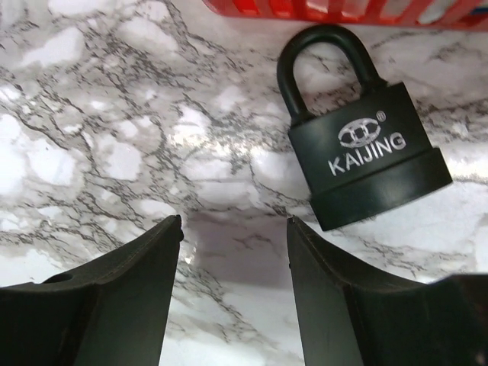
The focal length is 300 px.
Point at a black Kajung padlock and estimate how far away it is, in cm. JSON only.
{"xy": [368, 159], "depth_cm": 12.1}
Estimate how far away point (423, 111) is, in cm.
14.1
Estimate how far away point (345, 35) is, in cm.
13.5
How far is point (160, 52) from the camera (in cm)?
15.7
